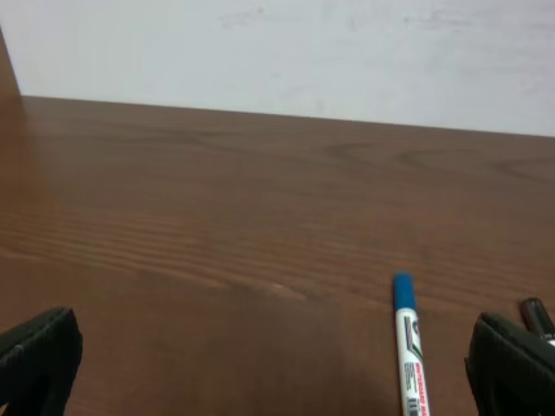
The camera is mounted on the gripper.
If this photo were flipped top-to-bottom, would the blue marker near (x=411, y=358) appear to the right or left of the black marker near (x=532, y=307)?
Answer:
Left.
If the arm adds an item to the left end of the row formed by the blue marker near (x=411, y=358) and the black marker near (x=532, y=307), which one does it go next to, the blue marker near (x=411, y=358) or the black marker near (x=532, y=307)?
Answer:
The blue marker.
